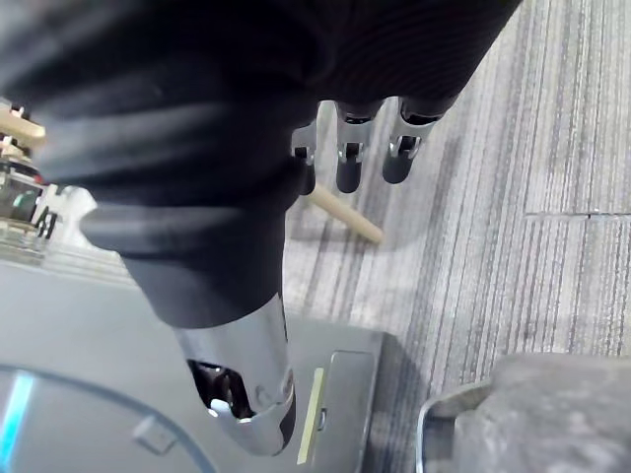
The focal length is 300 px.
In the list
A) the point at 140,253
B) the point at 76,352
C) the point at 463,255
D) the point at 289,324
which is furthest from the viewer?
the point at 463,255

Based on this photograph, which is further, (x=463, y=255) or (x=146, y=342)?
(x=463, y=255)

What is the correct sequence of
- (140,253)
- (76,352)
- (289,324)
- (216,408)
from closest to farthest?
1. (140,253)
2. (216,408)
3. (76,352)
4. (289,324)

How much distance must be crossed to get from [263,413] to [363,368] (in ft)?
1.076

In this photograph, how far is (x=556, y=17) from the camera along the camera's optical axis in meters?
0.391

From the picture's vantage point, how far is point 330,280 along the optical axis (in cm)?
52.0

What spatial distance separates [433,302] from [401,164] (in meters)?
0.276

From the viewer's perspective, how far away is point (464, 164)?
42.1 centimetres

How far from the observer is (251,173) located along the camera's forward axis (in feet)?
0.148

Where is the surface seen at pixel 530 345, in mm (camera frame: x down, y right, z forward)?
(103, 238, 318)

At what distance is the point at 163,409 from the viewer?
7.91 inches

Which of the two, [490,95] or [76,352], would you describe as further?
[490,95]

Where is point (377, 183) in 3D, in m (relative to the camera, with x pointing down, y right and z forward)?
(-0.112, 0.120, 0.513)

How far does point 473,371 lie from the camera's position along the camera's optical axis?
34.5cm

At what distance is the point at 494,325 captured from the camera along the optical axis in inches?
13.55

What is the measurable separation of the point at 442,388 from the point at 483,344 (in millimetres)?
73

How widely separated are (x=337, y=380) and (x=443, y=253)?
219 mm

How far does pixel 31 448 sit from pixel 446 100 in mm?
256

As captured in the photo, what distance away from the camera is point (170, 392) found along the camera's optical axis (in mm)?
203

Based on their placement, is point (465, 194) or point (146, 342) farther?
point (465, 194)

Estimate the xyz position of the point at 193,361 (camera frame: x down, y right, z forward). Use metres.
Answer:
(0.022, -0.023, 0.060)

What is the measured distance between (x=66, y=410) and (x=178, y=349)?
6.5 centimetres

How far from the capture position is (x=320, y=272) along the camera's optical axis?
53.9 cm
